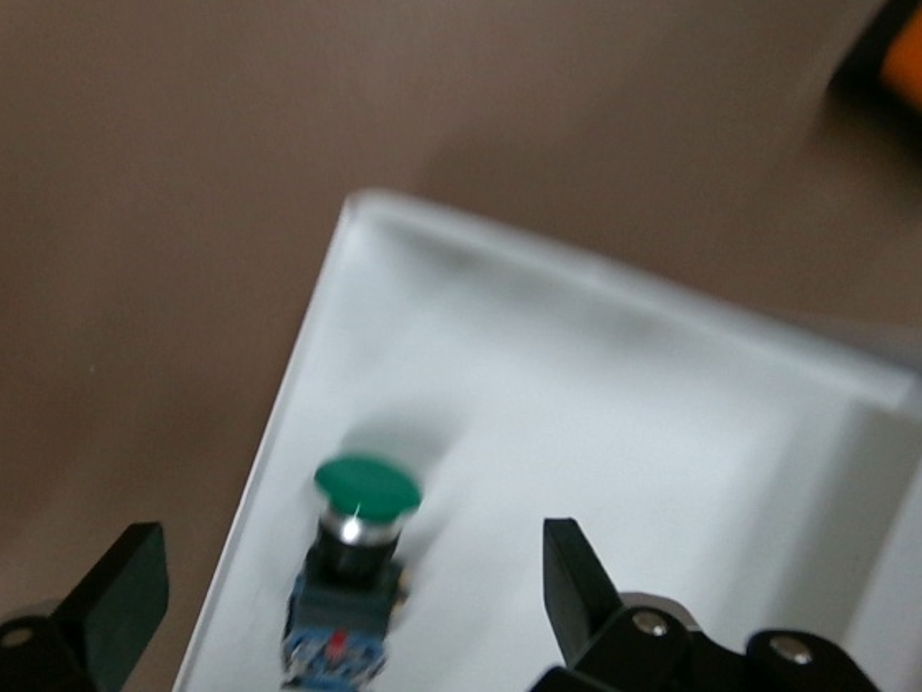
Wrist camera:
the green-capped button at (368, 489) range from camera (inches) ... 11.1
the green-capped button at (368, 489) length (inches) ... 1.9
